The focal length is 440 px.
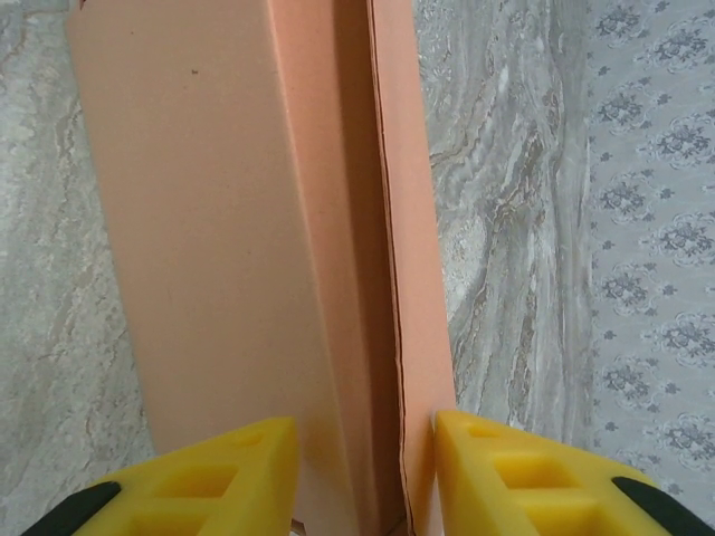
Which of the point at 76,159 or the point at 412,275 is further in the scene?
the point at 76,159

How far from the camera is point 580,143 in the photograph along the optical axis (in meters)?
0.54

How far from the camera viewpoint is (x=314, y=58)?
8.4cm

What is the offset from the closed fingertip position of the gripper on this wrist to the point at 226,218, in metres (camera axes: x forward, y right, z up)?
(0.005, -0.031, 0.047)

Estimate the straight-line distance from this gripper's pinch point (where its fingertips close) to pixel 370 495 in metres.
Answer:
0.01

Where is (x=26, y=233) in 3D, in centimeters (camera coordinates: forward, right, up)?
(13.1, -10.1, 1.1)

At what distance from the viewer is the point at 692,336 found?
1.629 feet

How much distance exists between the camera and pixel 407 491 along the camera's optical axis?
83 millimetres

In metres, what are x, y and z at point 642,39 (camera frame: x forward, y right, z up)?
(0.542, 0.356, 0.288)

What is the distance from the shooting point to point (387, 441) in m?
0.09

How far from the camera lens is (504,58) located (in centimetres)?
38.3

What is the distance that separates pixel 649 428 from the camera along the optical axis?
20.52 inches

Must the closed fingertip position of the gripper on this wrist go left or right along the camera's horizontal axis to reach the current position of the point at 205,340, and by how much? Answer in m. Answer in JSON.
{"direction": "left", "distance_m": 0.042}

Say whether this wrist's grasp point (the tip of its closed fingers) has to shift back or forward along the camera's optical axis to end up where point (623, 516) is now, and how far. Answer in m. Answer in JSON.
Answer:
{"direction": "back", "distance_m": 0.039}

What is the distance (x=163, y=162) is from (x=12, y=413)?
0.290 ft

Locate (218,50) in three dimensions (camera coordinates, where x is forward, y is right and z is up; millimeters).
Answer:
(90, -29, 45)

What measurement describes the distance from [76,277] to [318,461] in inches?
4.10

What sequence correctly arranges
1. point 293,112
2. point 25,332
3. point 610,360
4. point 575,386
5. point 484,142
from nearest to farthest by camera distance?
point 293,112
point 25,332
point 484,142
point 575,386
point 610,360

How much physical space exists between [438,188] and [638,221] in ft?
1.24

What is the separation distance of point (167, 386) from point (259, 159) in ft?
0.29

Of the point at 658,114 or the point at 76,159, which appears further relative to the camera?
the point at 658,114

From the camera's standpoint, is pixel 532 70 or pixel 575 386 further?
pixel 575 386

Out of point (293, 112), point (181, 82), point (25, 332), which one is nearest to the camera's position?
point (293, 112)

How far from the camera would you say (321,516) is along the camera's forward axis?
0.09 metres

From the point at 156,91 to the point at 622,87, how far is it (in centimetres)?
62.0

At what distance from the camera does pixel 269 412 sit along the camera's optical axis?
0.10 metres

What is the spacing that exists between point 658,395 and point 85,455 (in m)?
0.59
